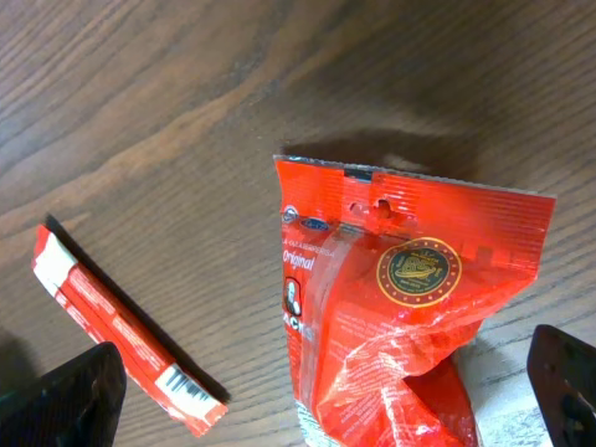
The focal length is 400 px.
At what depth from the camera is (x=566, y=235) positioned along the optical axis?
15.9 cm

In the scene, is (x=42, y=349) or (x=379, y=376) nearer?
(x=379, y=376)

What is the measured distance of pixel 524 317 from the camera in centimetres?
16.9

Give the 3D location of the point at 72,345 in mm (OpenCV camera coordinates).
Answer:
(-144, 78, 263)

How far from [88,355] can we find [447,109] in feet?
0.505

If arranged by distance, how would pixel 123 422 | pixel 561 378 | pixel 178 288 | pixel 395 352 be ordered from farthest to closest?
pixel 123 422 > pixel 178 288 > pixel 395 352 > pixel 561 378

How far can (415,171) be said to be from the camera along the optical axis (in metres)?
0.175

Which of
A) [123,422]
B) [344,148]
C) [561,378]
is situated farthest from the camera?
[123,422]

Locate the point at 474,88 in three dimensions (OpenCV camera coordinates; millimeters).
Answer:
(73, -56, 162)

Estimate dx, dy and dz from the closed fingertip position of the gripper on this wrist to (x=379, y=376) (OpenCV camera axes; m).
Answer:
(0.024, 0.018, 0.042)

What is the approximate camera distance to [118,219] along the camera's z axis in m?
0.234

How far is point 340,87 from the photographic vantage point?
0.180m

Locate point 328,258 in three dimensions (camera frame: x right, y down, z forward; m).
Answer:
(0.011, 0.013, 0.146)

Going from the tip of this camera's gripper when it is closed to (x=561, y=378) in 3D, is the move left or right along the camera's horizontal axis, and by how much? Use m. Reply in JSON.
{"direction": "right", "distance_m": 0.046}

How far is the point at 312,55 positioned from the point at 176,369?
0.588ft

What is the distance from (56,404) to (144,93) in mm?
177

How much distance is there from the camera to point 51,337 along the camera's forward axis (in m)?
0.268

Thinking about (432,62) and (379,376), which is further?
(432,62)

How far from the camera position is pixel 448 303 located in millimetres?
121

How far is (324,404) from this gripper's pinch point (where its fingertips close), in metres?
0.060

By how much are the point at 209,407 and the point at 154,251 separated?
9.2cm

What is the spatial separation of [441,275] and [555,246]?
72 mm

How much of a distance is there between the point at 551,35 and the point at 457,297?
0.365ft

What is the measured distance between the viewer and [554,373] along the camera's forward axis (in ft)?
0.247

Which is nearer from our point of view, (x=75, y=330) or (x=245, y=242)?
(x=245, y=242)

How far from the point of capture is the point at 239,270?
8.38 inches

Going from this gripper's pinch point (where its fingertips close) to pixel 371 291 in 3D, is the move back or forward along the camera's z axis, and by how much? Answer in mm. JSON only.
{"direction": "forward", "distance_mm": 36}
